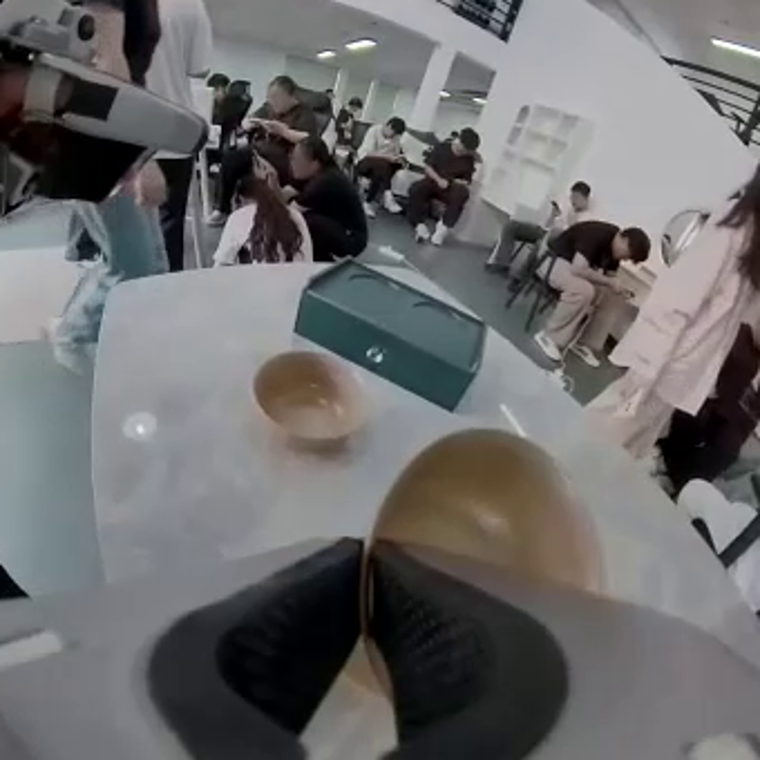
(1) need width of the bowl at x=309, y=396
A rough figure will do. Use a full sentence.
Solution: A gripper closing on the bowl at x=309, y=396 needs an opening of about 0.12 m.
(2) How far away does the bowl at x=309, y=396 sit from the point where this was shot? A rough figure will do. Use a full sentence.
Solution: The distance between the lens and the bowl at x=309, y=396 is 0.38 m.
